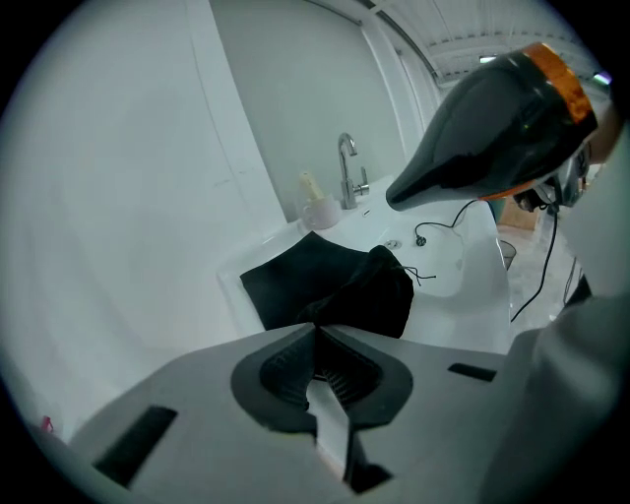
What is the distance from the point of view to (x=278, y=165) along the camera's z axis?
0.522 meters

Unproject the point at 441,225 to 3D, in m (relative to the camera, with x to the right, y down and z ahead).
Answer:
(0.501, -0.098, 0.480)

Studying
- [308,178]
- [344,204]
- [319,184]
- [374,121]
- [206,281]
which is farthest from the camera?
[374,121]

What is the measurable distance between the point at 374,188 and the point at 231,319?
0.801m

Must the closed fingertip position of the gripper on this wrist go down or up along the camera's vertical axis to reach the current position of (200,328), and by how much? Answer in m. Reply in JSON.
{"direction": "down", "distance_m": 0.174}

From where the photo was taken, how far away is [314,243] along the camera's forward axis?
38.2cm

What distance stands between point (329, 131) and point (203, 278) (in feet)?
2.722

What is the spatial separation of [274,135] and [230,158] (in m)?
0.273

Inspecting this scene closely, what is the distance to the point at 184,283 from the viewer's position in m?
0.310

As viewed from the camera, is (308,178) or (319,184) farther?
(319,184)

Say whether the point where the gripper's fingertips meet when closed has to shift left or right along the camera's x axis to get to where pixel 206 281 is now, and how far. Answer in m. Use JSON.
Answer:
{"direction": "left", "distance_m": 0.299}

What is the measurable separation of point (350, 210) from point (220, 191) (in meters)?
0.432

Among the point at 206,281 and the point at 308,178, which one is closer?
the point at 206,281

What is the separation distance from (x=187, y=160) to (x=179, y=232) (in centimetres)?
17.8

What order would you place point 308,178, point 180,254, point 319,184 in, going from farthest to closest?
point 319,184, point 308,178, point 180,254

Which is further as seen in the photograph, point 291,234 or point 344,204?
point 344,204

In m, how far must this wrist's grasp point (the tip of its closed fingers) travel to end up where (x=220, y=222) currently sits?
0.367

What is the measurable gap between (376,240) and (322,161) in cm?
44.3

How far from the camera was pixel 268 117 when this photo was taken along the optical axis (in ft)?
1.483

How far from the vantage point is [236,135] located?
31.3cm

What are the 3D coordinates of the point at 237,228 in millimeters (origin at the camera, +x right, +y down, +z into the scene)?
(-208, -59, 374)

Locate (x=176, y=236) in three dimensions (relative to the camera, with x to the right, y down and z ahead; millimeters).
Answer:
(-336, -34, 286)

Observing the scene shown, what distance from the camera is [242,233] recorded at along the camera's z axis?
1.263 ft

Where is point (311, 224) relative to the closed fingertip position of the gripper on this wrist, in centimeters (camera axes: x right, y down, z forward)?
(-1.7, -13.2, 33.5)

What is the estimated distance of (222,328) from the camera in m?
0.382

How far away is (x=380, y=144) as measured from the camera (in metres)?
0.936

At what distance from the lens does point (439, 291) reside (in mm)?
289
